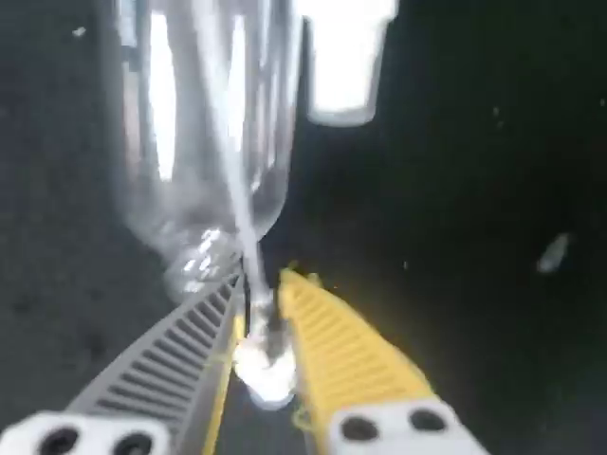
In this picture, how far from the camera is point (582, 210) in millimeters? -> Around 135mm.
depth of point (101, 230)
(Unit: millimeters) -> Depth: 143mm.
For this image, determine the depth of point (514, 326). (Unit: millimeters) -> Roughly 150mm.
Kindly provide the distance between point (582, 210) and point (101, 230). (Unit: millimeters) -> That's roughly 154mm.
Quick one: point (531, 152) or point (506, 401), which is farther out from the camera? -> Point (506, 401) is further away.
Depth to point (480, 199), please. (Unit: millimeters) -> 135mm, roughly.
Let me know the depth of point (427, 284). (Unit: millimeters) -> It's about 146mm away.
